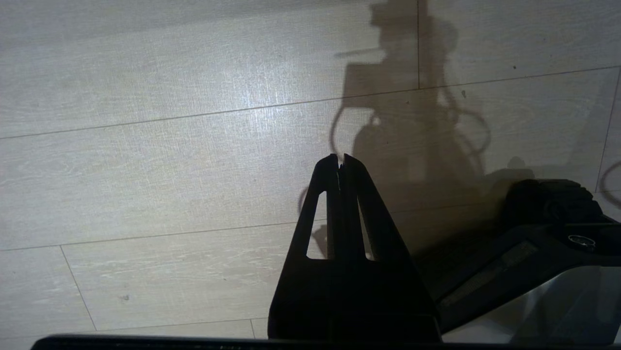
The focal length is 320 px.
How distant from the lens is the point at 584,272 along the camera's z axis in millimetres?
276

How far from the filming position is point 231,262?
1.835 ft

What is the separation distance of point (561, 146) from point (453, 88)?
0.652 feet

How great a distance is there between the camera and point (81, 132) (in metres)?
0.49

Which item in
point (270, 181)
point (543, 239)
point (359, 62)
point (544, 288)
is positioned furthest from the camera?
point (270, 181)

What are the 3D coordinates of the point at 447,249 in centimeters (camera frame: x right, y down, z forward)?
(23.4, 12.5, 54.6)

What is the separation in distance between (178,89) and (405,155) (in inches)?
14.02

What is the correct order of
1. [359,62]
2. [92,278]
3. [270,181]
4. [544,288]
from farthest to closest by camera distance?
[92,278] → [270,181] → [359,62] → [544,288]

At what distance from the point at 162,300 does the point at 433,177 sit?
53.7 centimetres

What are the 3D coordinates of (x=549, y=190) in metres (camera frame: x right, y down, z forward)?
(0.325, 0.020, 0.430)

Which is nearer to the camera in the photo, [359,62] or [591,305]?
[591,305]

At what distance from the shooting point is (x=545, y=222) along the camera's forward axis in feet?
1.34

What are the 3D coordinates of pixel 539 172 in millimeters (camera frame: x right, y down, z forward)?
(362, -6, 500)

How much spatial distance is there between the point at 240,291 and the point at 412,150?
0.39 meters

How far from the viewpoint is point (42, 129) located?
0.49 meters

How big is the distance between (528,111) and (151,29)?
55.9 centimetres

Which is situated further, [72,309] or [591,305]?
[72,309]

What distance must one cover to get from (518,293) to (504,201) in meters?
0.27

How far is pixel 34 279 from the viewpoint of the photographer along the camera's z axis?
579 mm

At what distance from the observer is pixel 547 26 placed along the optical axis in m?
0.43

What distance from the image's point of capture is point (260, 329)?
1.990 feet

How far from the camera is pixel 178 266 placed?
0.56 m

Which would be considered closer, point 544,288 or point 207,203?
point 544,288
